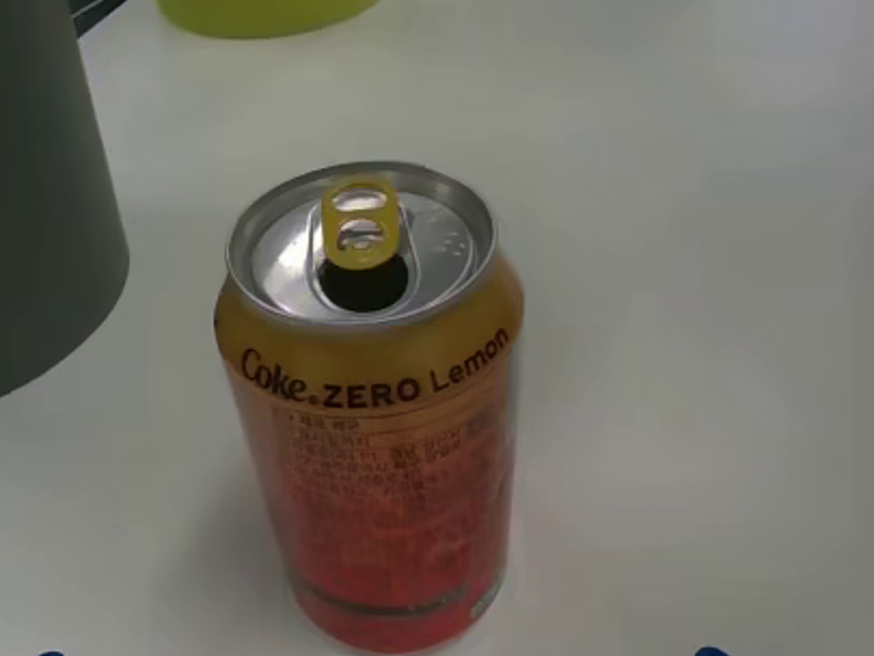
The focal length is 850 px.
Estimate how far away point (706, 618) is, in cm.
25.1
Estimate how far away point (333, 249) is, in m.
0.170
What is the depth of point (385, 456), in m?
0.173
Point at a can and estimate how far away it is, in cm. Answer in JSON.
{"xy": [370, 354], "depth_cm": 15.8}
